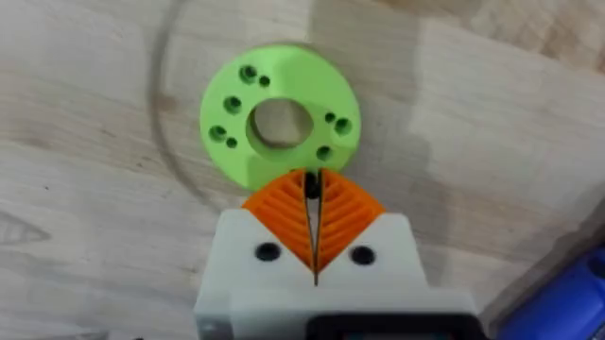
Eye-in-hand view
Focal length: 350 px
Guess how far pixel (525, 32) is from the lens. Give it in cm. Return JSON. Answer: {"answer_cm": 19.2}
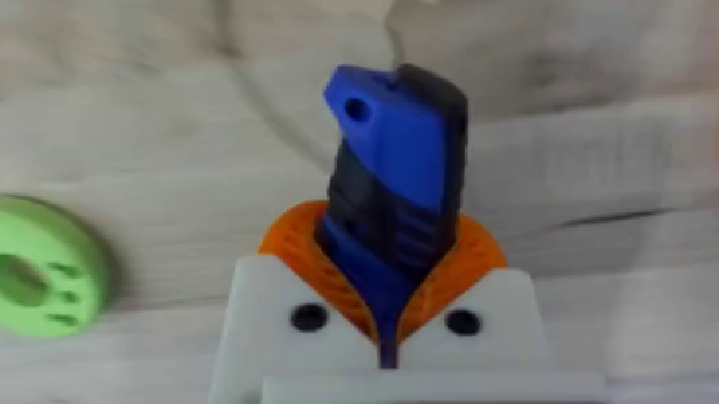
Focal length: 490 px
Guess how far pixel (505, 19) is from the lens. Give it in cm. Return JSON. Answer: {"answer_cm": 20.4}
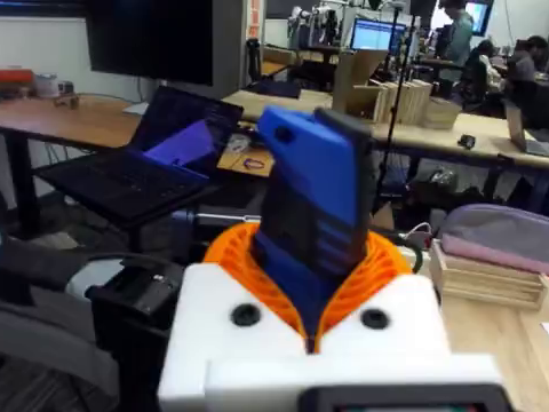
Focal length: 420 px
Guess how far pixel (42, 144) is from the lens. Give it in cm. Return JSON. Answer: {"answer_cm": 234.2}
